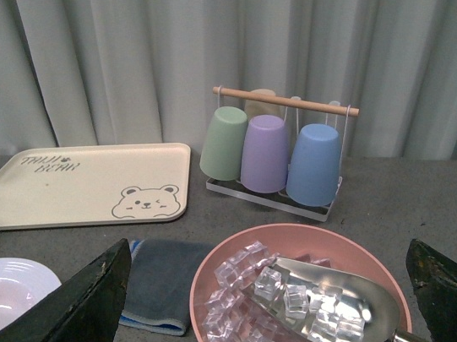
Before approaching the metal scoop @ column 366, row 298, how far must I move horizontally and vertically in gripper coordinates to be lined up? 11.4 centimeters to the right, 18.7 centimeters down.
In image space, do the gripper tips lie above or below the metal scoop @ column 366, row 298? Above.
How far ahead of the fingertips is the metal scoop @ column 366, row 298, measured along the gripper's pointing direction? Around 13.4 centimeters.
